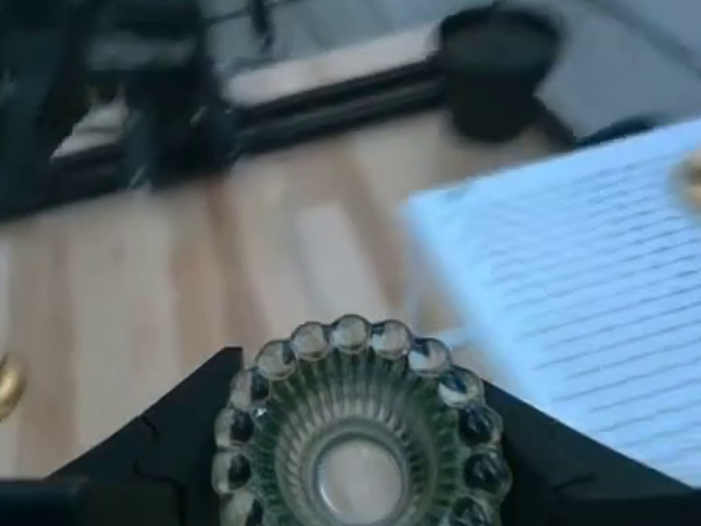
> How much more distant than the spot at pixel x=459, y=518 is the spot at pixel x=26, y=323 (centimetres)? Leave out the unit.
39.2
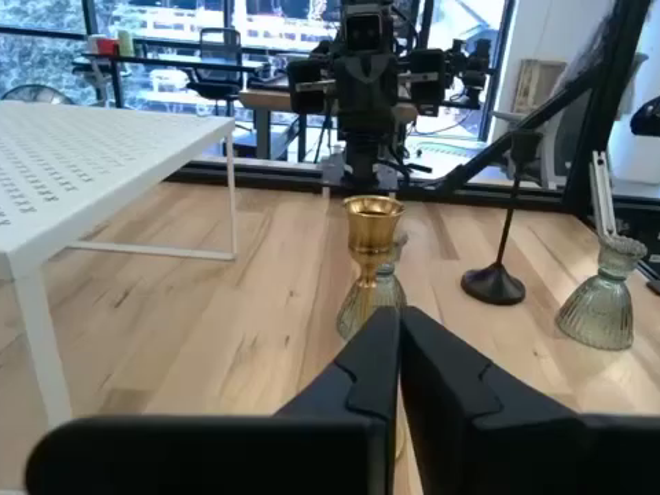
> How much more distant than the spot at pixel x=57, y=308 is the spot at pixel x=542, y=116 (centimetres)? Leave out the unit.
26.7
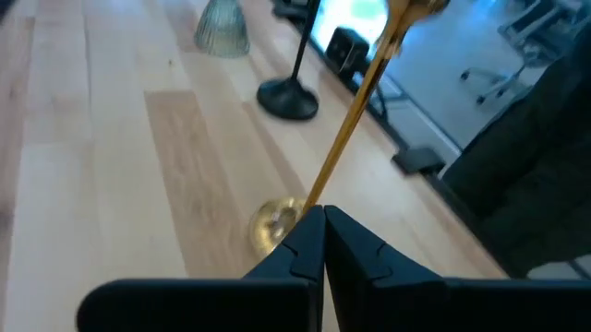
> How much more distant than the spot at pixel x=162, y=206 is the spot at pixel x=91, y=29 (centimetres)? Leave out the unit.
12.6
